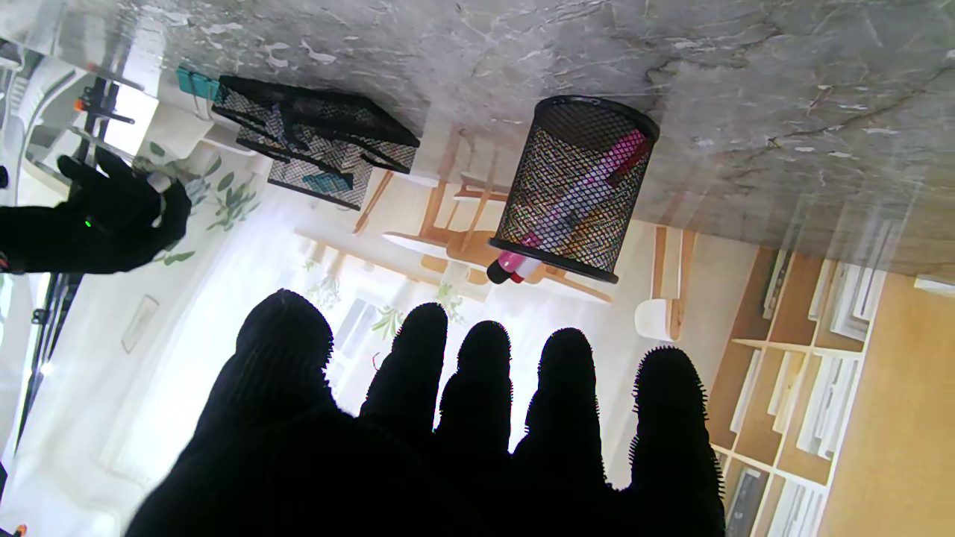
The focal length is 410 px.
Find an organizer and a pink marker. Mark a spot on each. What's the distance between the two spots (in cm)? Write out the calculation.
Organizer: pixel (316, 137), depth: about 42.8 cm
Pink marker: pixel (589, 186), depth: about 25.2 cm
Offset in the image plane: about 25.0 cm
Depth offset = 42.8 - 25.2 = 17.6 cm
Straight-line distance = sqrt(offset in the image plane^2 + depth offset^2) = sqrt(25.0^2 + 17.6^2) = 30.6 cm
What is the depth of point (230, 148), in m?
1.00
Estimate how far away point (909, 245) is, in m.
0.31
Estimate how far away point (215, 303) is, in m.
0.88
